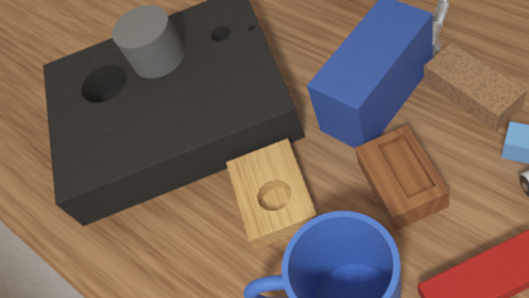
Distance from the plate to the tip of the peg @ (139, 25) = 42 mm
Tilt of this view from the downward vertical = 36°
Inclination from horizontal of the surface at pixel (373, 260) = 85°
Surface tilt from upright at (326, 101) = 0°
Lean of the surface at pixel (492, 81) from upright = 90°
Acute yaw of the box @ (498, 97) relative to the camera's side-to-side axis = 52°
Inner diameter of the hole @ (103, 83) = 47 mm
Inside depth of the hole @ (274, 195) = 14 mm
